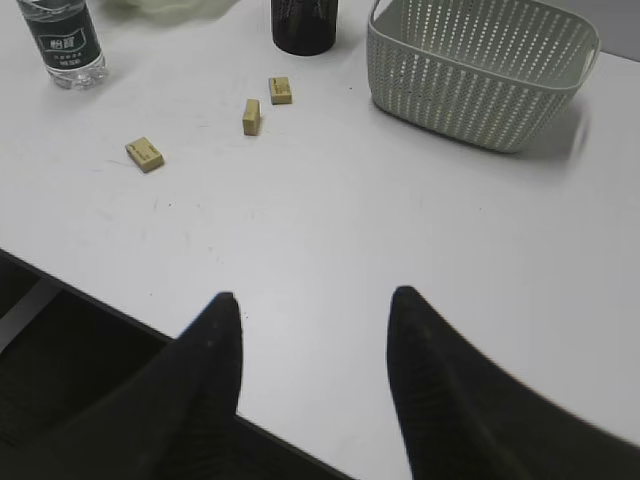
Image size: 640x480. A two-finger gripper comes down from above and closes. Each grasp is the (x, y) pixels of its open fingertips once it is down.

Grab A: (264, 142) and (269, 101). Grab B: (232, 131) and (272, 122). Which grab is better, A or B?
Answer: B

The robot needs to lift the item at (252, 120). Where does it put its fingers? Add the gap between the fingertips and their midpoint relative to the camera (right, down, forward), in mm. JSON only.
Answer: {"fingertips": [[235, 120], [269, 123]], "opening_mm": 35, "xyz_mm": [-70, -101, 496]}

